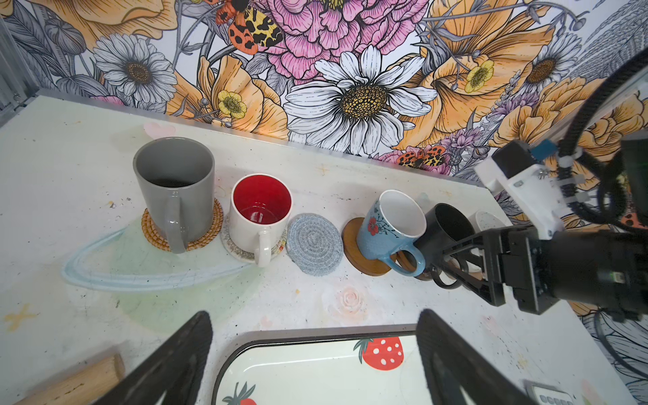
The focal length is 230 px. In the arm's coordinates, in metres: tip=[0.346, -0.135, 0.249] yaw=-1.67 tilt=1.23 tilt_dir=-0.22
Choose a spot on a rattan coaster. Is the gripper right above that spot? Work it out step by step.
Rattan coaster: pixel (154, 238)
Spot straight below the gripper: (247, 387)
Offset right in the image ≈ -0.154 m
Offset up in the image ≈ 0.147 m
Image right, in the arm's axes = (cos(yaw), sin(yaw)) = (cos(-1.67), sin(-1.67)) = (-0.099, -0.995)
Image up, in the arm's axes = (-sin(yaw), cos(yaw)) = (0.995, -0.099)
Move = offset right × image right + offset up × image up = -0.154 × (-0.099, -0.995) + 0.147 × (0.995, -0.099) = (0.162, 0.139) m
New position = tip + move = (0.346, -0.135) + (0.162, 0.139) = (0.508, 0.004) m
Length of the move = √(0.162² + 0.139²) = 0.213 m
Lined up (within 0.02 m)? 0.213 ≥ 0.02, so no
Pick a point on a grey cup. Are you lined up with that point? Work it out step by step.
Grey cup: pixel (172, 162)
Spot straight below the gripper: (247, 387)
Offset right in the image ≈ -0.145 m
Offset up in the image ≈ 0.204 m
Image right, in the arm's axes = (cos(yaw), sin(yaw)) = (cos(-1.67), sin(-1.67)) = (-0.099, -0.995)
Image up, in the arm's axes = (-sin(yaw), cos(yaw)) = (0.995, -0.099)
Move = offset right × image right + offset up × image up = -0.145 × (-0.099, -0.995) + 0.204 × (0.995, -0.099) = (0.217, 0.124) m
New position = tip + move = (0.346, -0.135) + (0.217, 0.124) = (0.563, -0.011) m
Length of the move = √(0.217² + 0.124²) = 0.250 m
Lined up (within 0.02 m)? 0.250 ≥ 0.02, so no
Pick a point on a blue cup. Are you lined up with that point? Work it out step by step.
Blue cup: pixel (403, 222)
Spot straight below the gripper: (247, 387)
Offset right in the image ≈ 0.211 m
Offset up in the image ≈ 0.202 m
Image right, in the arm's axes = (cos(yaw), sin(yaw)) = (cos(-1.67), sin(-1.67)) = (-0.099, -0.995)
Image up, in the arm's axes = (-sin(yaw), cos(yaw)) = (0.995, -0.099)
Move = offset right × image right + offset up × image up = 0.211 × (-0.099, -0.995) + 0.202 × (0.995, -0.099) = (0.180, -0.230) m
New position = tip + move = (0.346, -0.135) + (0.180, -0.230) = (0.526, -0.365) m
Length of the move = √(0.180² + (-0.230)²) = 0.292 m
Lined up (within 0.02 m)? 0.292 ≥ 0.02, so no
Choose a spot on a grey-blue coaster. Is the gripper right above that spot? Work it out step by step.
Grey-blue coaster: pixel (314, 245)
Spot straight below the gripper: (247, 387)
Offset right in the image ≈ 0.077 m
Offset up in the image ≈ 0.179 m
Image right, in the arm's axes = (cos(yaw), sin(yaw)) = (cos(-1.67), sin(-1.67)) = (-0.099, -0.995)
Image up, in the arm's axes = (-sin(yaw), cos(yaw)) = (0.995, -0.099)
Move = offset right × image right + offset up × image up = 0.077 × (-0.099, -0.995) + 0.179 × (0.995, -0.099) = (0.170, -0.094) m
New position = tip + move = (0.346, -0.135) + (0.170, -0.094) = (0.516, -0.229) m
Length of the move = √(0.170² + (-0.094)²) = 0.194 m
Lined up (within 0.02 m)? 0.194 ≥ 0.02, so no
